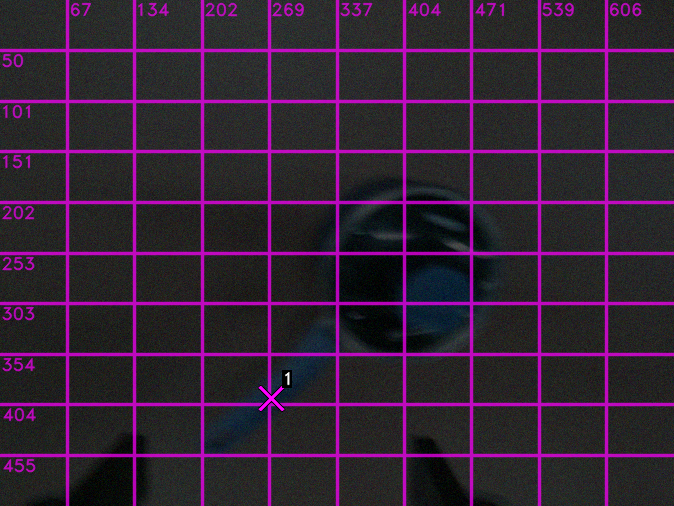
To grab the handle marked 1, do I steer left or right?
I'm going with left.
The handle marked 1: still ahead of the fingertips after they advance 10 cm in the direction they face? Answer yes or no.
Yes.
